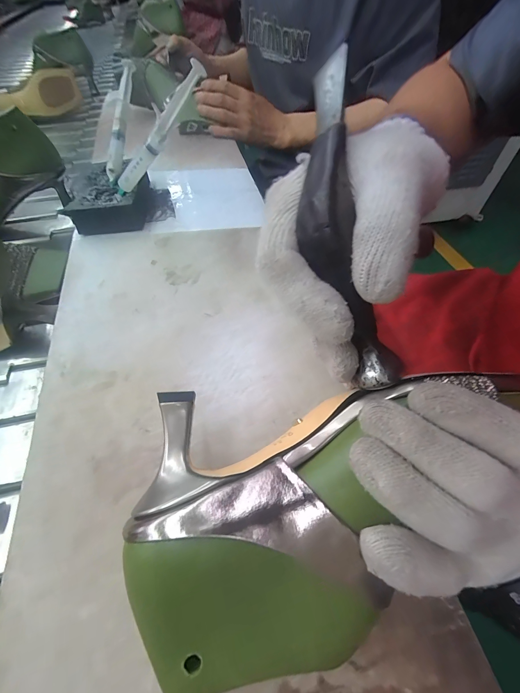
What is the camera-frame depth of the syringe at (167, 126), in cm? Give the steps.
Edge pixels: (201, 64), (121, 193)
Real size across the view ≈ 15.8 cm
Size in the image = √((201 - 121)² + (193 - 64)²) = 152 px
Focal length ≈ 300 px
Distance = focal length × real size / size in the image = 300 × 15.8 / 152 = 31.2 cm
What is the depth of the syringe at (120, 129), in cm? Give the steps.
Edge pixels: (128, 59), (112, 184)
Real size across the view ≈ 15.4 cm
Size in the image = √((128 - 112)² + (184 - 59)²) = 126 px
Distance = focal length × real size / size in the image = 300 × 15.4 / 126 = 36.7 cm
